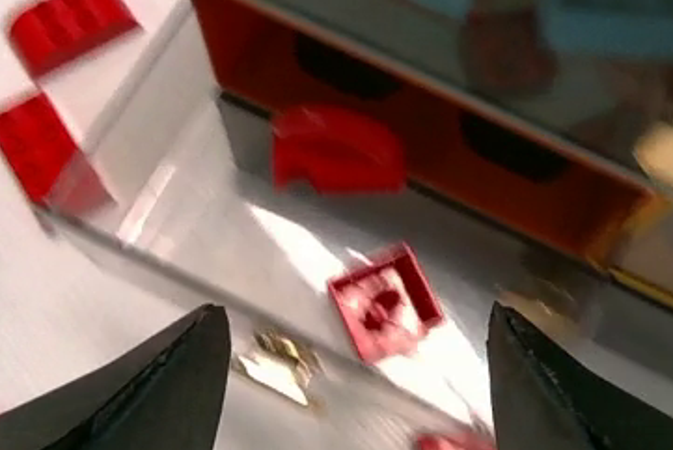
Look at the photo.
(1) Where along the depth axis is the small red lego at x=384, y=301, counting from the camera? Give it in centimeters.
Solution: 25.4 centimeters.
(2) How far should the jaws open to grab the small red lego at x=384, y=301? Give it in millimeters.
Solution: 31 millimeters.
